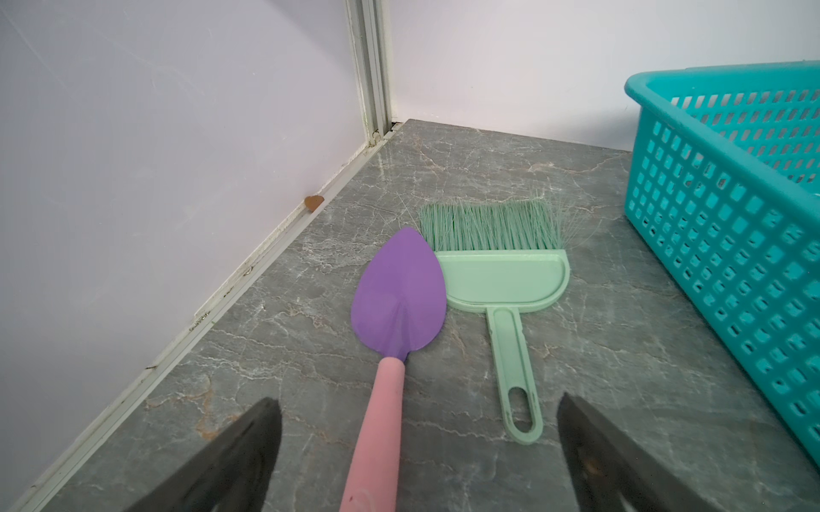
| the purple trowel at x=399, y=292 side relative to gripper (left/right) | Left. |
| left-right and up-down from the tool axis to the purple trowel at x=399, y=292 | Left 1 cm and down 4 cm. |
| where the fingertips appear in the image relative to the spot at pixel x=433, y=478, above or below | Above. |
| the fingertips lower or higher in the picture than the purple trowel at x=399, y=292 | Lower. |
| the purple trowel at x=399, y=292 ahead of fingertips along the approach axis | 13 cm. |
